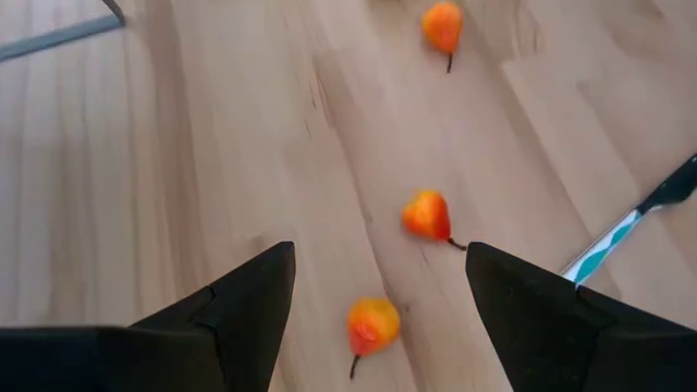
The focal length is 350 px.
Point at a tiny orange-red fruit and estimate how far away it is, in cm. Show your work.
Pixel: (374, 316)
Opposite edges: (349, 338), (396, 338)
Size in pixels = 396 - 349 = 47 px
Physical size ≈ 2.8 cm
Distance = focal length * physical size / size in pixels = 350 * 2.8 / 47 = 20.9 cm
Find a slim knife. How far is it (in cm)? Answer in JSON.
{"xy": [673, 191], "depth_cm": 22.9}
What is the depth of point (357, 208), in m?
0.246
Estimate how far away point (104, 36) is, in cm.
32.5
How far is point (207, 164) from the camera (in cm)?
26.8
